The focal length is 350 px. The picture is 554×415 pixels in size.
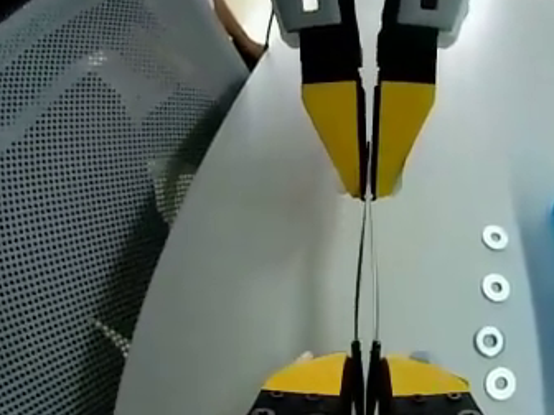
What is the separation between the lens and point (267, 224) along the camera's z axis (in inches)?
7.76

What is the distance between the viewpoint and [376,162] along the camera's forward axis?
0.407ft

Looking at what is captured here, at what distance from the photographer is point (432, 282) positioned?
0.159m

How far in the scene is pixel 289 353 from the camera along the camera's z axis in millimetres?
150

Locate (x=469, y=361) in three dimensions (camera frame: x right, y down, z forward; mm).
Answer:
(83, 72, 130)

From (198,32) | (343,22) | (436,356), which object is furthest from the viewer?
(198,32)

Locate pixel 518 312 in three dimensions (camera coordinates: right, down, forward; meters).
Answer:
(0.117, 0.055, 0.138)

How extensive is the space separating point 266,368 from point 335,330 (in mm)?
37

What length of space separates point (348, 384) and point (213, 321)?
0.092 meters

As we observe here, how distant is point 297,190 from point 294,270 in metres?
0.055

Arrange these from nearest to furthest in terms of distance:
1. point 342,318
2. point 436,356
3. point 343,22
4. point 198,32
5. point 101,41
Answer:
point 343,22 < point 436,356 < point 342,318 < point 101,41 < point 198,32

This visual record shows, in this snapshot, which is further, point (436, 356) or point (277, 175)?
point (277, 175)

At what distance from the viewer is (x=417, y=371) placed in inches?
3.50

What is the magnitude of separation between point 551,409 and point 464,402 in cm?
9.6

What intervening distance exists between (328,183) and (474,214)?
90mm

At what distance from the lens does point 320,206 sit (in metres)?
0.200

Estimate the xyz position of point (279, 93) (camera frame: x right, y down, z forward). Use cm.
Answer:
(-0.1, -9.5, 28.2)

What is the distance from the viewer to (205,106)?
28.1cm

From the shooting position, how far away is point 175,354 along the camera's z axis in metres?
0.156

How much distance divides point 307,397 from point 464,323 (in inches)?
4.03

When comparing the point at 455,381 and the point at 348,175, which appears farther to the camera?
the point at 348,175

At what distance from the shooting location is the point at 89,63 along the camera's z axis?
0.639 ft

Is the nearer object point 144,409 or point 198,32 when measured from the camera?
point 144,409
